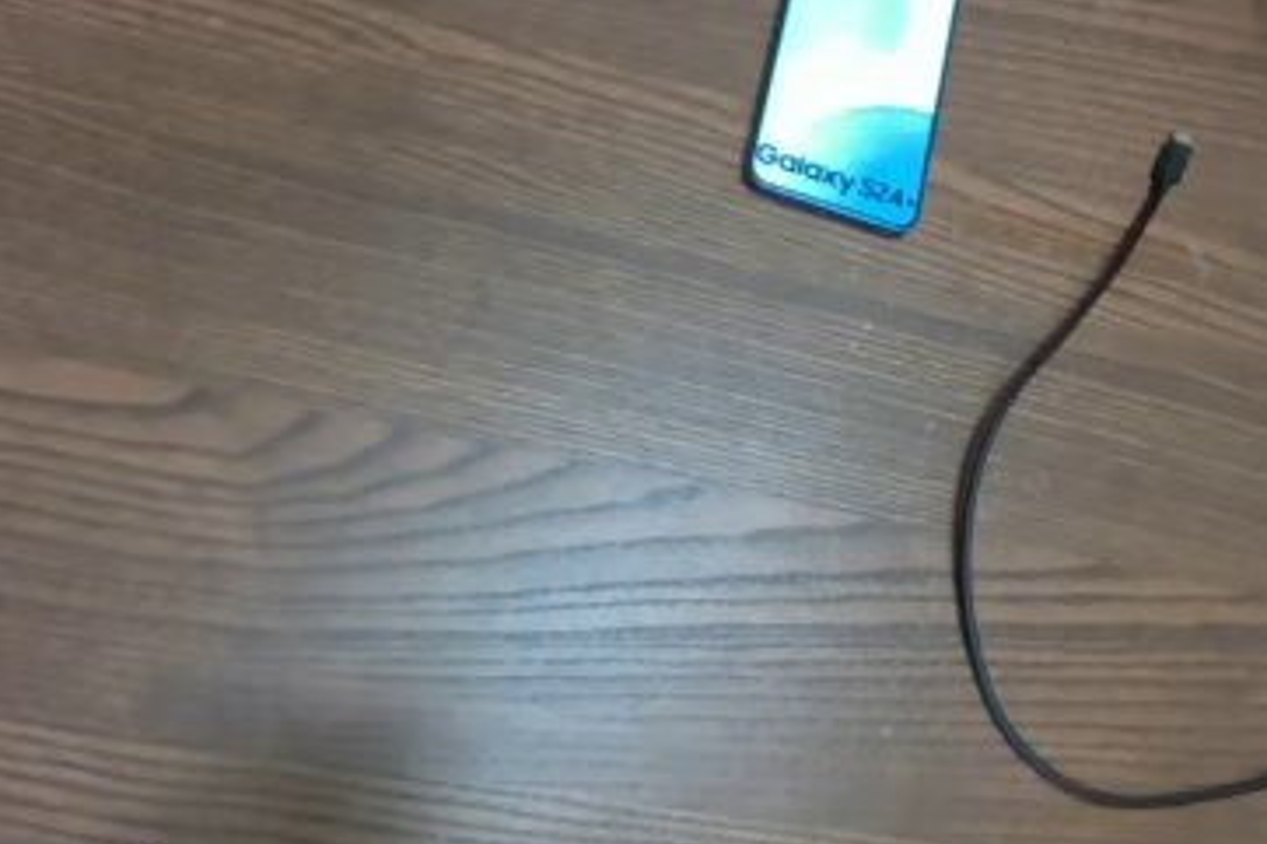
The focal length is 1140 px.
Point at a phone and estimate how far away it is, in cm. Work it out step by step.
Location: (855, 78)
Opposite edges: (777, 34), (944, 73)
Apparent span = √((944 - 777)² + (73 - 34)²) = 171 px
Real span ≈ 7.5 cm
Depth = focal length × real span / apparent span = 1140 × 7.5 / 171 = 50.0 cm
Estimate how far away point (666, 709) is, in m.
0.417
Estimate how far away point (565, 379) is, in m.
0.428
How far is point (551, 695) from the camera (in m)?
0.407
